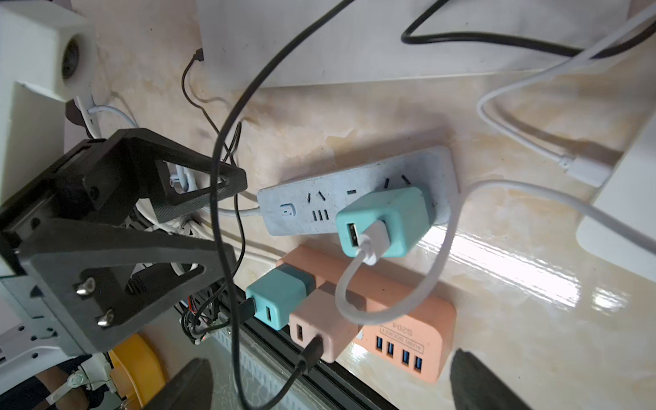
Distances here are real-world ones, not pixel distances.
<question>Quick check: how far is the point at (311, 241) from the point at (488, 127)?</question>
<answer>17.8 centimeters</answer>
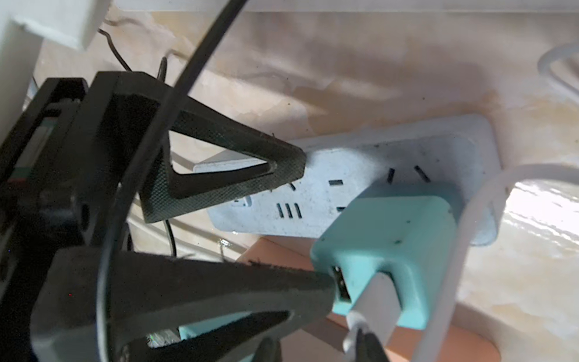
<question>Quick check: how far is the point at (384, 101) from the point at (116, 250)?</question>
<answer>12.7 centimeters</answer>
